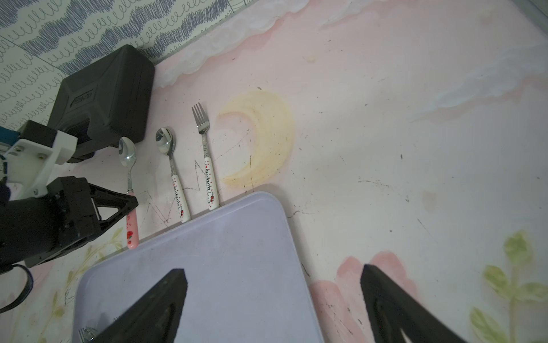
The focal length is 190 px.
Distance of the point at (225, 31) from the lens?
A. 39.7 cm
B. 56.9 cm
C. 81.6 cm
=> A
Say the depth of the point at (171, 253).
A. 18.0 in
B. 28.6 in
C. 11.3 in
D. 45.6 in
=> C
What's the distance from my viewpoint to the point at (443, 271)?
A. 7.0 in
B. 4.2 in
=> A
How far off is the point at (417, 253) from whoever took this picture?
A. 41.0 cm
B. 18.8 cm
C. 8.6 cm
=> B
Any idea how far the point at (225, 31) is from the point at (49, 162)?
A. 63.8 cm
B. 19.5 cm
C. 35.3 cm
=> C
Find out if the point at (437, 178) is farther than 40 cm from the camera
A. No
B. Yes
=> A
